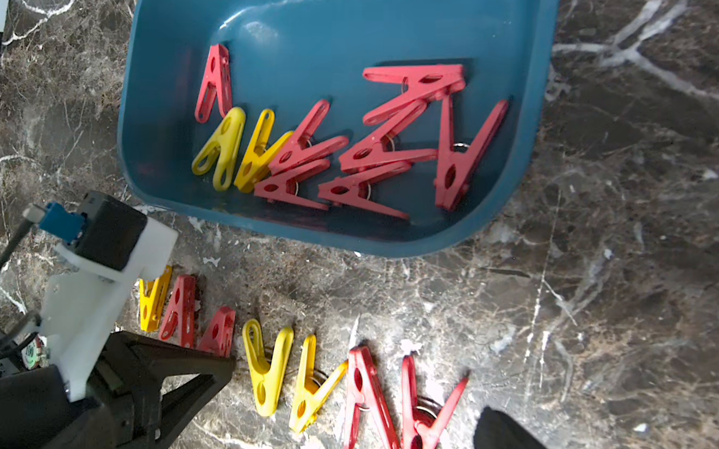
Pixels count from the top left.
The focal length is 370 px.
Looking through the camera, the spot at (41, 245) is about 373 millimetres away.
The distance from the camera to the spot at (576, 0) is 198 millimetres.
The estimated depth of the spot at (310, 415) from the camera is 225 millimetres.
From where the picture was taken, the spot at (618, 75) is about 191 millimetres away.
Taking the spot at (718, 168) as the reference, the spot at (177, 154) is farther away by 84 millimetres.
The spot at (376, 145) lies at roughly 214 millimetres from the camera.
